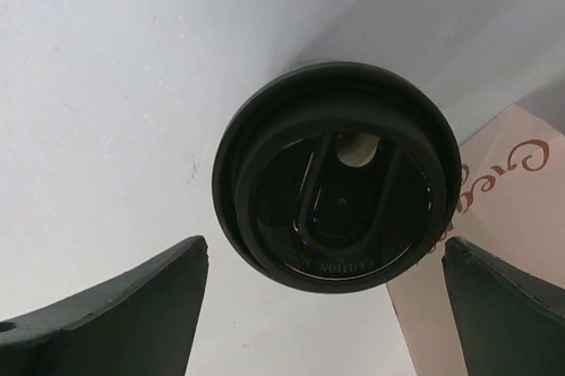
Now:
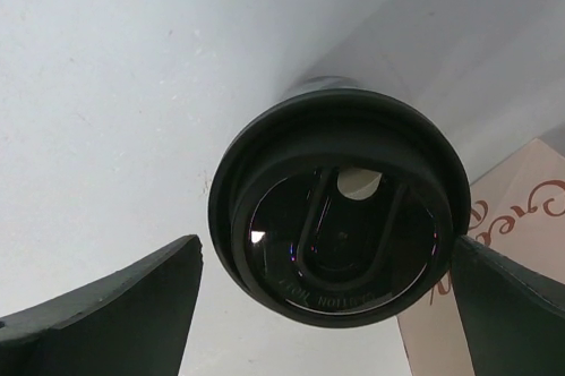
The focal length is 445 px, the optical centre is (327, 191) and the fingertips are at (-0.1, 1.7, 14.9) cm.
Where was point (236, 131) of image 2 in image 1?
[233, 109]
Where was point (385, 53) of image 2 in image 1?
[369, 33]
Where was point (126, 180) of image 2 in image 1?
[115, 168]
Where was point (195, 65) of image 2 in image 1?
[179, 50]
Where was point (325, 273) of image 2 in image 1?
[326, 239]
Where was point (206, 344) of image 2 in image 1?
[200, 332]
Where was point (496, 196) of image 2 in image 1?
[477, 159]
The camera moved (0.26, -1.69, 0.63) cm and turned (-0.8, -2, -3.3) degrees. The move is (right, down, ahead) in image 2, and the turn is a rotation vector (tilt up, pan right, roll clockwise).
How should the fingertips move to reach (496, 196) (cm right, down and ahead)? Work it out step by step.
Same point in image 1: (477, 159)
Lens distortion: small
Corrected for the turn = (477, 159) rotated by (0.8, 2, 3.3) degrees = (496, 162)
Disparity in y = 162 - 196 = -34 px
Pixels from centre = 162 - 191 = -29 px
Depth = (focal length × move down - pixels from centre × move ahead) / disparity = (445 × (-1.69) - (-29) × 0.63) / (-34) = (-752.05 - (-18.27)) / (-34) = -733.78 / (-34) = 21.6 cm
Right of the camera = (x - centre x) × depth / focal length = (496 - 327) × 21.6 / 445 = 8.2 cm
Down from the camera = (y - centre y) × depth / focal length = (196 - 191) × 21.6 / 445 = 0.2 cm
From the fingertips = (right, down, depth) - fingertips = (8.2, 0.2, 21.6) - (-0.1, 1.7, 14.9) = (8.3, -1.5, 6.7) cm
Would closing now pinch that exact spot? no
